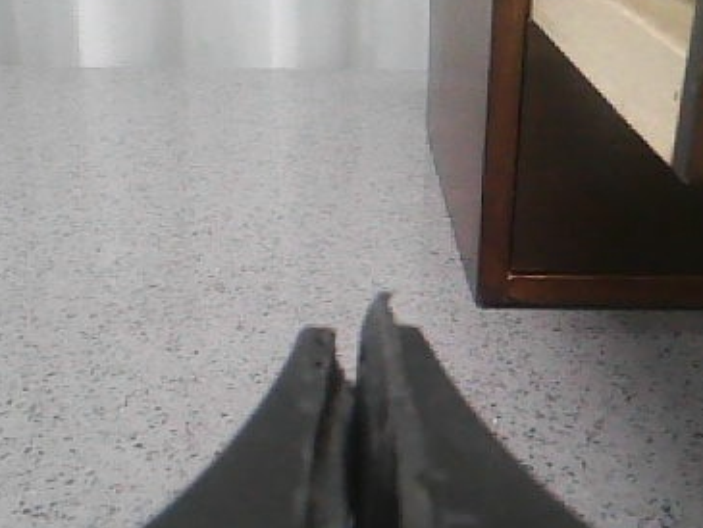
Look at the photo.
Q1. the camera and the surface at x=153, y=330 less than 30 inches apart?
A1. yes

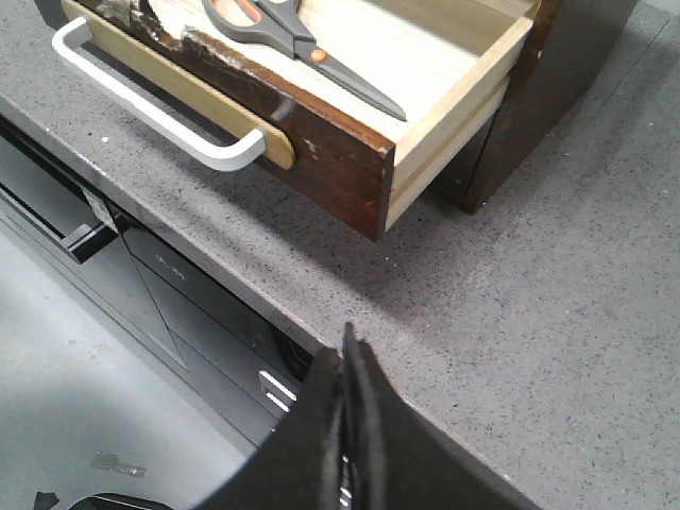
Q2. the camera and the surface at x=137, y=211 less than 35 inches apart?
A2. yes

